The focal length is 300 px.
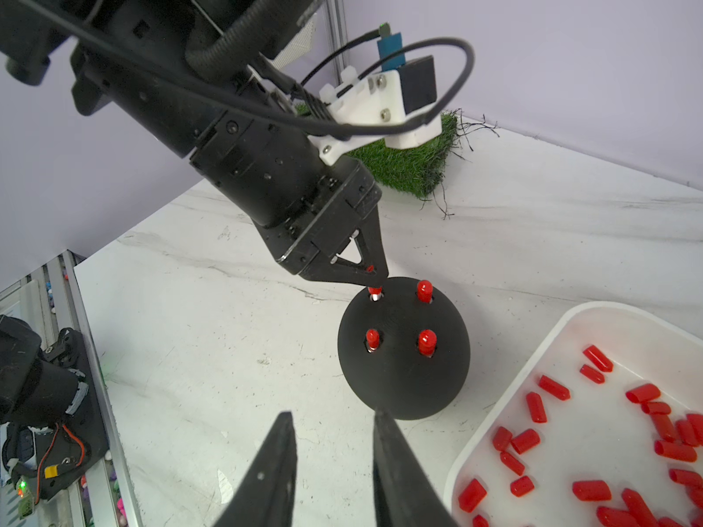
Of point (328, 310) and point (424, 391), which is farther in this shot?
point (328, 310)

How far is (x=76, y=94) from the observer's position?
123 mm

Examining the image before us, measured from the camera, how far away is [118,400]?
1.161ft

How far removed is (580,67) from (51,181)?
2.814 feet

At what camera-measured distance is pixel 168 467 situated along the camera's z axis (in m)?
0.305

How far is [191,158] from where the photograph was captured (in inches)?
5.59

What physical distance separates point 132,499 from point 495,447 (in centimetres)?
36.5

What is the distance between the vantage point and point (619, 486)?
258 mm

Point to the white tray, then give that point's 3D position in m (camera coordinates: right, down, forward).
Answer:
[510,395], at (0.124, 0.097, 0.246)

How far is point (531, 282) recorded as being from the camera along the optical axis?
14.56 inches

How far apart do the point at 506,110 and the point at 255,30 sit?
56.2 cm

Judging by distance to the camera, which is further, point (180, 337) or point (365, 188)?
point (180, 337)

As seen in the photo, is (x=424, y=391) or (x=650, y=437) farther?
(x=650, y=437)

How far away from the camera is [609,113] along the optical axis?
44.6 cm

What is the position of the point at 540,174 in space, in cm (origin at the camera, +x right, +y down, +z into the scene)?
(27.9, -12.5, 46.3)

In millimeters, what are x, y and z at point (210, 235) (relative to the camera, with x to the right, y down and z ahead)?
(-249, -46, 498)

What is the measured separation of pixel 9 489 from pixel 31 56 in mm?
468

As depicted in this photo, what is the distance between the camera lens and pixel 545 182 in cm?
45.2
